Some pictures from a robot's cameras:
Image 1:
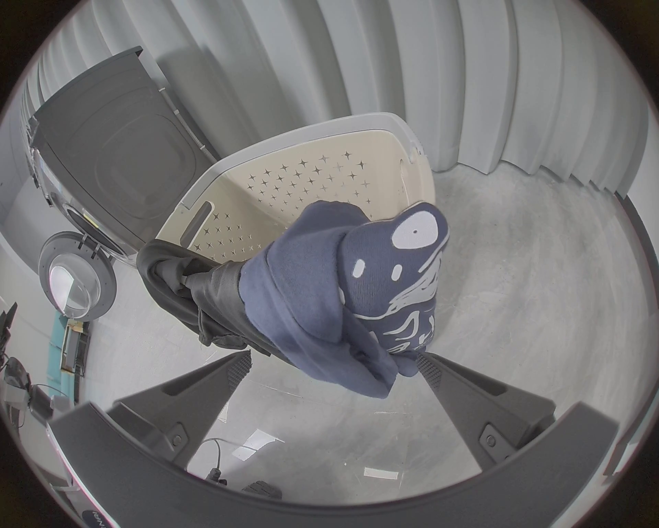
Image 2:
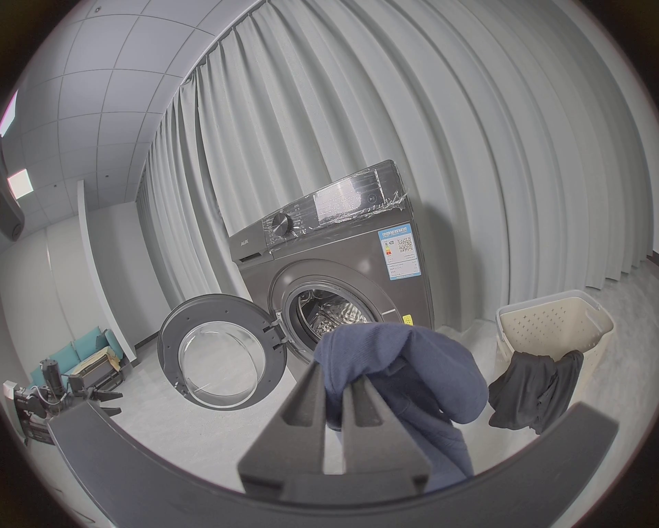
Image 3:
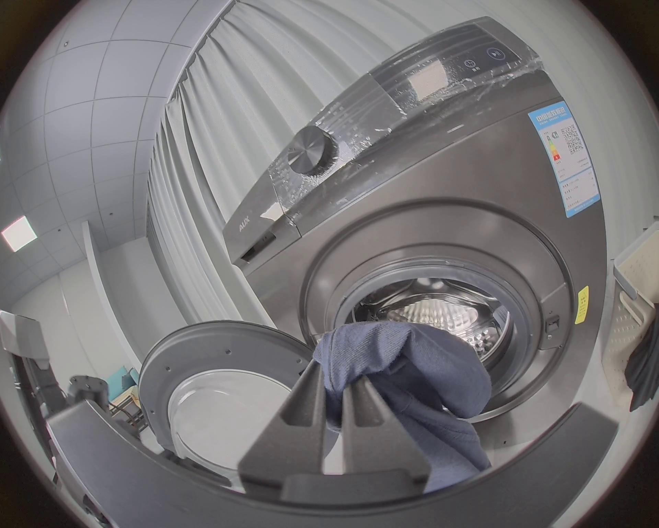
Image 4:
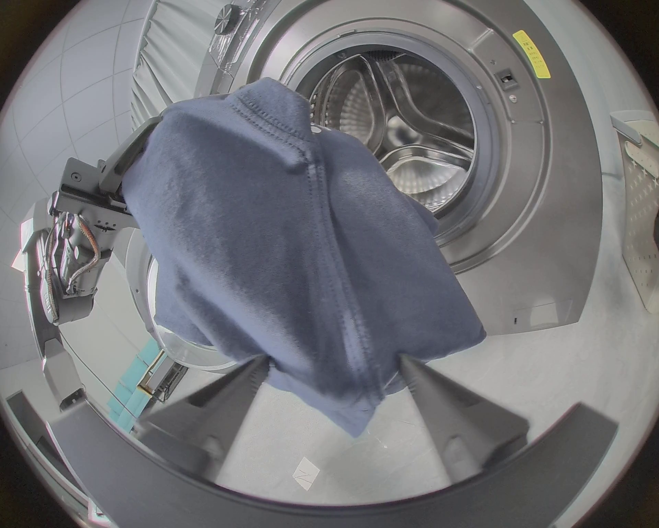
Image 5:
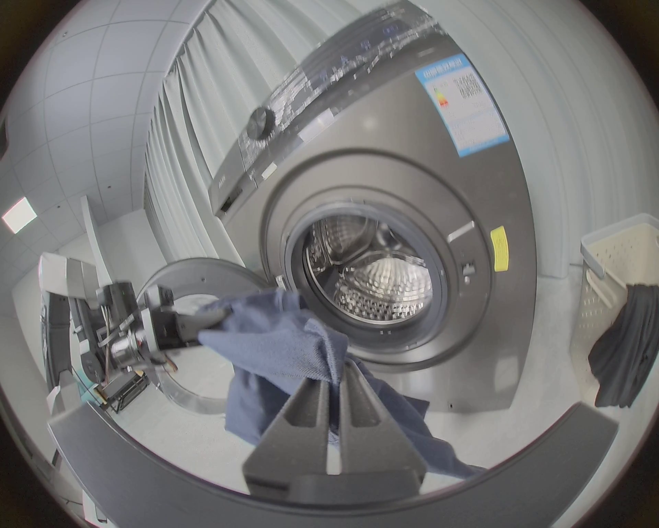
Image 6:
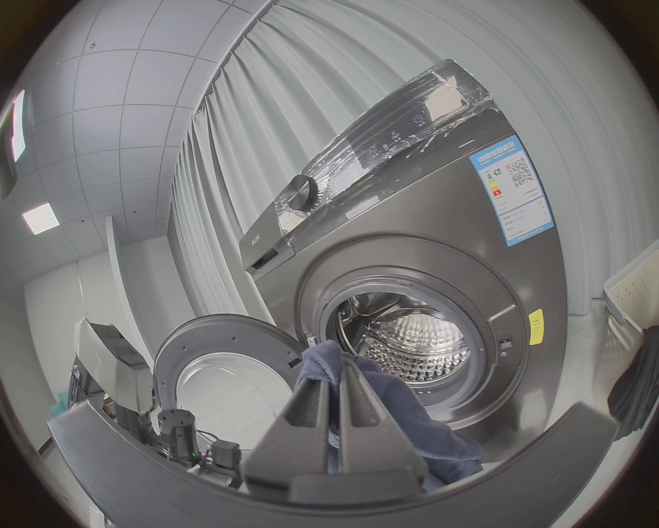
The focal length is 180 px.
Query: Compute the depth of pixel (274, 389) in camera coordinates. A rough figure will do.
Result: about 33 centimetres
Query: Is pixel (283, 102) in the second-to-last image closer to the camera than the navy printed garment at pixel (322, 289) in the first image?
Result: no
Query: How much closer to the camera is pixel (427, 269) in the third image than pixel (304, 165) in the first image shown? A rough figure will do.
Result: 10 centimetres
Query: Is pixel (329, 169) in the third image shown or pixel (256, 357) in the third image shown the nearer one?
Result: pixel (329, 169) in the third image shown
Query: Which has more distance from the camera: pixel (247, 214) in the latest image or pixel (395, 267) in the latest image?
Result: pixel (247, 214) in the latest image
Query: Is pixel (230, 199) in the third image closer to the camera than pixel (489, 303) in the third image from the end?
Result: no
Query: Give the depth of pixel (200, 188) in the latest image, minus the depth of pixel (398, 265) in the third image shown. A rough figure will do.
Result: 110 centimetres
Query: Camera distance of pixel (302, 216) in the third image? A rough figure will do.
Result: about 24 centimetres
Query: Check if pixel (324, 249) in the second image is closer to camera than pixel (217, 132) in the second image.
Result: yes
